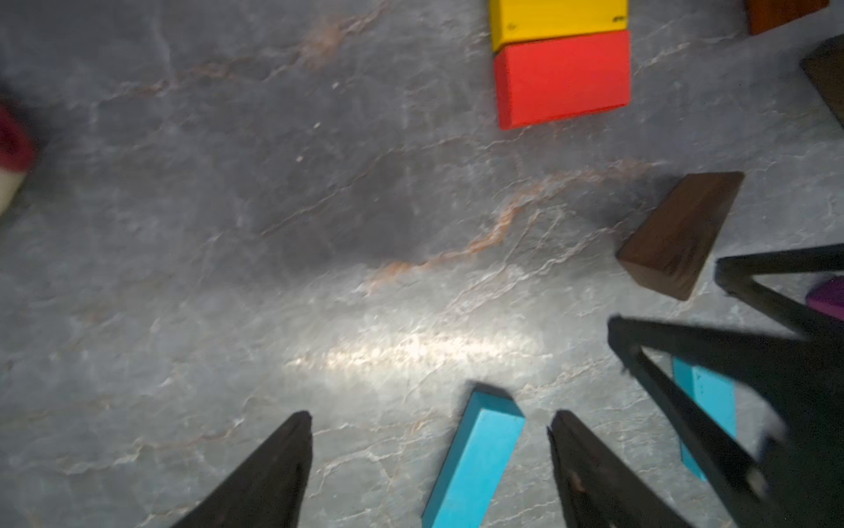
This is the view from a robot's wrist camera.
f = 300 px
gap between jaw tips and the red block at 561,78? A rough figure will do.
144 mm
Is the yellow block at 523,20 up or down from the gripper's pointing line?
up
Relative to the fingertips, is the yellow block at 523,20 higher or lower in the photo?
higher
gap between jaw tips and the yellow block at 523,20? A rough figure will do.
153 mm
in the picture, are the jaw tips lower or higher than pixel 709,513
higher
